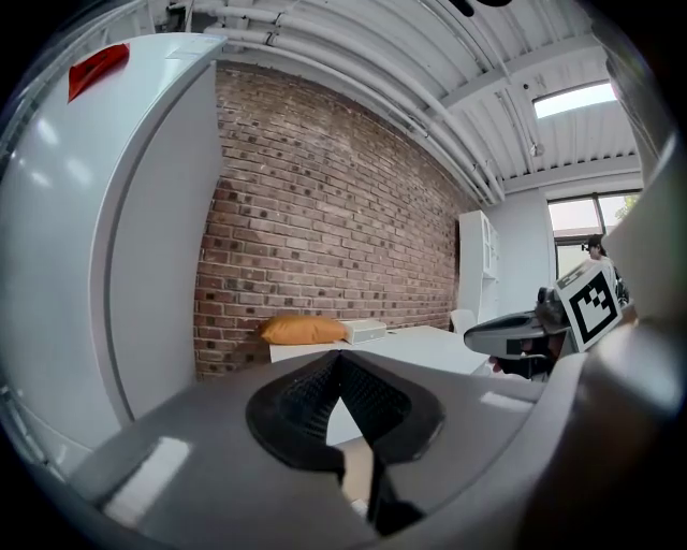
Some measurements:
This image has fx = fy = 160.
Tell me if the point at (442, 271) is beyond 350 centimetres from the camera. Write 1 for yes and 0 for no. 0
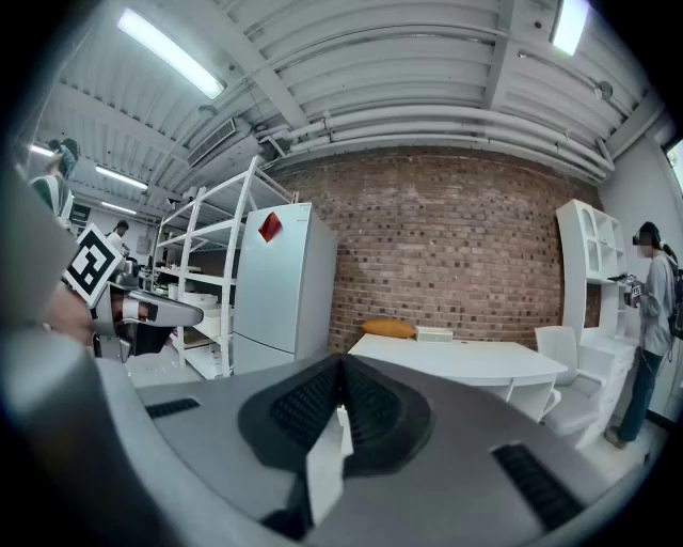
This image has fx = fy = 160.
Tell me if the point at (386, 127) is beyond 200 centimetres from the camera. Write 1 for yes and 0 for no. 0
